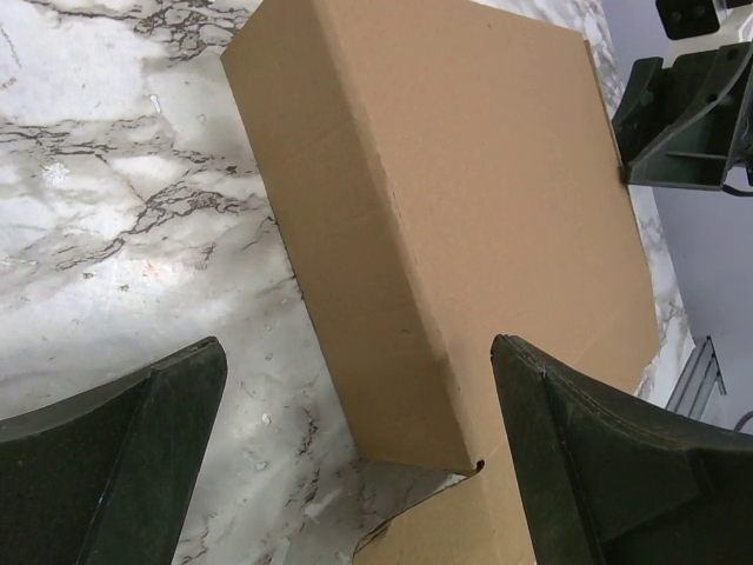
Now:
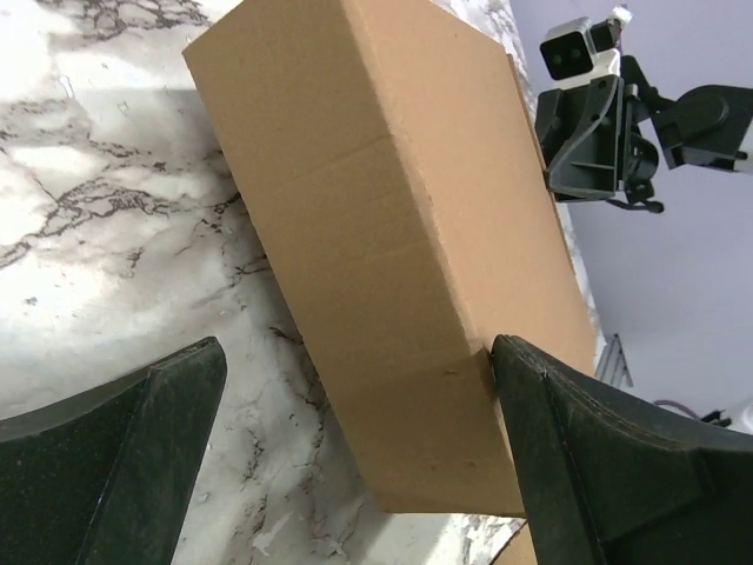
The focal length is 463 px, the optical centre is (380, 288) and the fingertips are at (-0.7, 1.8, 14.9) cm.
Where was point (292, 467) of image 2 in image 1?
[343, 447]
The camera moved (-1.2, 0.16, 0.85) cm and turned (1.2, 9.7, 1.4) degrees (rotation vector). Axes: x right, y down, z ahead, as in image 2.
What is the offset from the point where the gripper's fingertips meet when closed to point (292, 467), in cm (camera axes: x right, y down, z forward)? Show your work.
In image 1: (343, 447)
Lens distortion: small
Corrected for the turn = (343, 447) rotated by (-1.2, -9.7, -1.4) degrees = (266, 464)
Disparity in x = 266 - 292 = -26 px
Pixels from centre = 266 - 380 = -114 px
Depth = (focal length * move right - pixels from centre * move ahead) / disparity = (463 * (-1.2) - (-114) * 0.85) / (-26) = (-555.6 - (-96.9)) / (-26) = -458.7 / (-26) = 17.6 cm
Right of the camera = (x - centre x) * depth / focal length = (292 - 380) * 17.6 / 463 = -3.3 cm
Down from the camera = (y - centre y) * depth / focal length = (467 - 288) * 17.6 / 463 = 6.8 cm
From the fingertips = (right, down, depth) - fingertips = (-3.3, 6.8, 17.6) - (-0.7, 1.8, 14.9) = (-2.6, 5.0, 2.7) cm
Between the fingers? no
